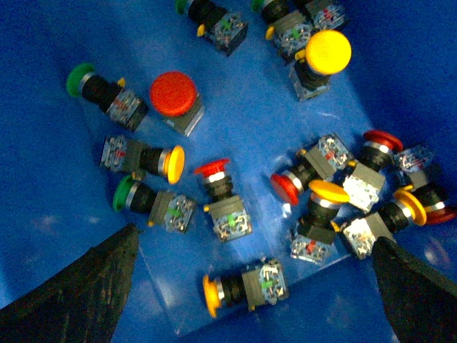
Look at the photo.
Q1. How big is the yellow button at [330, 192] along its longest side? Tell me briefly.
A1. At its longest, the yellow button at [330, 192] measures roughly 37mm.

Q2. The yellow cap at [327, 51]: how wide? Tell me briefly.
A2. The width across the yellow cap at [327, 51] works out to 37mm.

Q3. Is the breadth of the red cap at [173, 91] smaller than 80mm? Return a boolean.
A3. true

